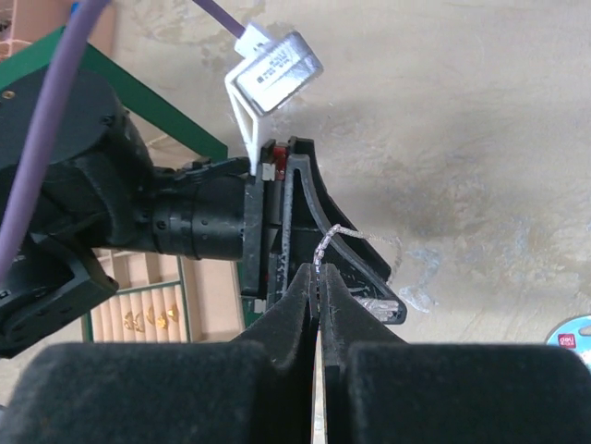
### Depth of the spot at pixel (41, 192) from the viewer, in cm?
19.0 cm

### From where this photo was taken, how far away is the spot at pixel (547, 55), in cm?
32.4 cm

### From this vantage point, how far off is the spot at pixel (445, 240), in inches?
13.9 in

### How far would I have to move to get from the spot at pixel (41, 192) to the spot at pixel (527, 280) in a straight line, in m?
0.342 m

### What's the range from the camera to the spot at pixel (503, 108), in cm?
33.7 cm

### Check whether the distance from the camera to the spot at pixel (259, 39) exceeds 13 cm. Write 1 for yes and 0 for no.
1

